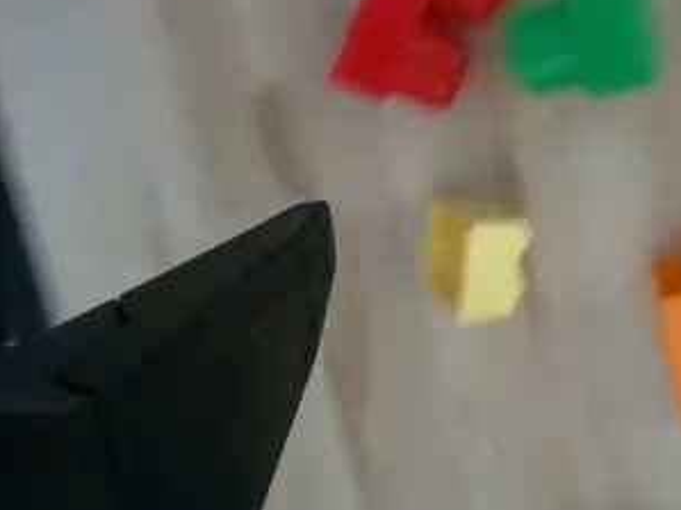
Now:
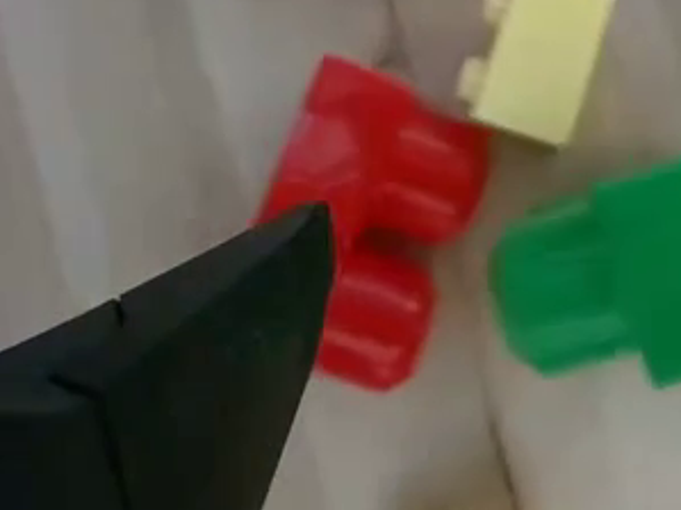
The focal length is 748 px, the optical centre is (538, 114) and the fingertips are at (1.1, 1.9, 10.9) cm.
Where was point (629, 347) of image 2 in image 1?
[580, 79]
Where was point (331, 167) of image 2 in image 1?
out of view
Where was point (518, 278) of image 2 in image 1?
[519, 41]
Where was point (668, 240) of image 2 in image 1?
[603, 13]
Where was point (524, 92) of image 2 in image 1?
out of view
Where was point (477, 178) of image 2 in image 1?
out of view
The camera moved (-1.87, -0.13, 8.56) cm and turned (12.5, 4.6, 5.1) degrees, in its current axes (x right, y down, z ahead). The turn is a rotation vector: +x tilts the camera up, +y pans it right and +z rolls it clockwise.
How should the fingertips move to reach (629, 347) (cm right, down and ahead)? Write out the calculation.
In image 1: (580, 79)
Lens distortion: small
With the camera's turn undone = (580, 79) rotated by (-12.5, -4.6, -5.1) degrees = (524, 242)
Parallax in x = 524 − 629 = -105 px
Pixels from centre = 524 − 538 = -14 px
Depth = (focal length × move right − pixels from centre × move ahead) / parallax = (748 × (-1.87) − (-14) × 8.56) / (-105) = (-1398.76 − (-119.84)) / (-105) = -1278.92 / (-105) = 12.2 cm
Right of the camera = (x − centre x) × depth / focal length = (629 − 538) × 12.2 / 748 = 1.5 cm
Down from the camera = (y − centre y) × depth / focal length = (347 − 114) × 12.2 / 748 = 3.8 cm
Offset = (right, down, depth) − fingertips = (1.5, 3.8, 12.2) − (1.1, 1.9, 10.9) = (0.4, 1.9, 1.3) cm
Is that point where the fingertips would close? no
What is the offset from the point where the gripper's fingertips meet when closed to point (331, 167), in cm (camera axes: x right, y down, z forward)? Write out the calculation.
In image 1: out of view, so can't triangulate
Depth ≈ 14.3 cm
Right of the camera = (x − centre x) × depth / focal length = (331 − 538) × 14.3 / 748 = -4.0 cm
Down from the camera = (y − centre y) × depth / focal length = (167 − 114) × 14.3 / 748 = 1.0 cm
Offset = (right, down, depth) − fingertips = (-4.0, 1.0, 14.3) − (1.1, 1.9, 10.9) = (-5.1, -0.9, 3.4) cm
Is that point where the fingertips would close? no
